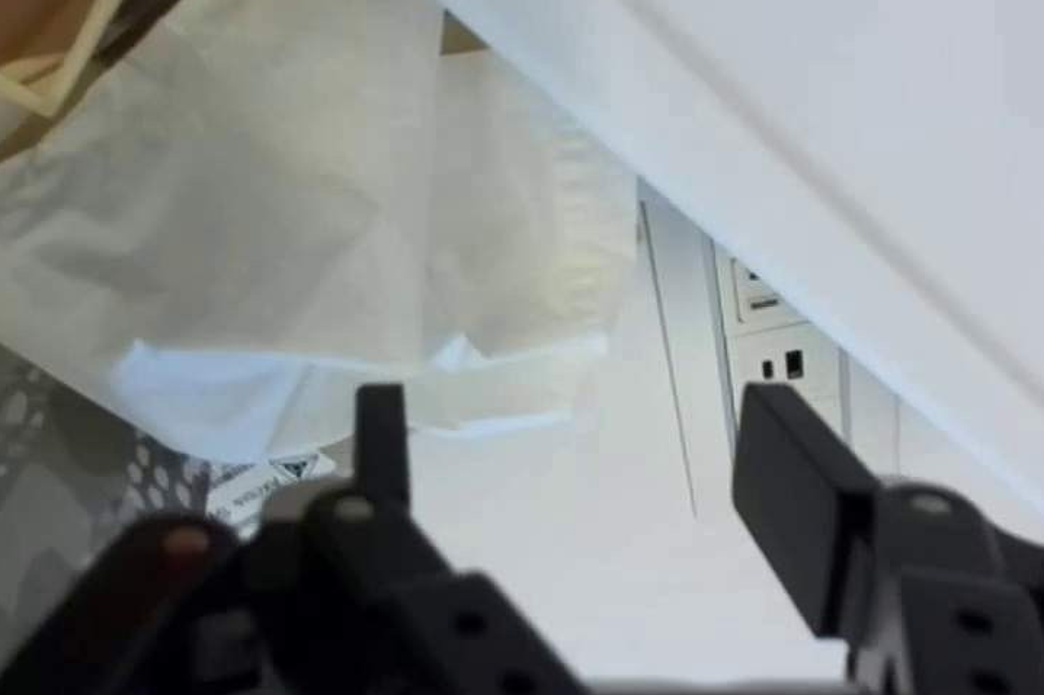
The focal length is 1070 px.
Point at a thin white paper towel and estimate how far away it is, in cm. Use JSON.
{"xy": [311, 218], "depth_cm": 26.2}
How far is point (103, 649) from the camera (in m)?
0.10
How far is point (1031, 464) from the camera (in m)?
0.29
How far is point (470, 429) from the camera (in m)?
0.31
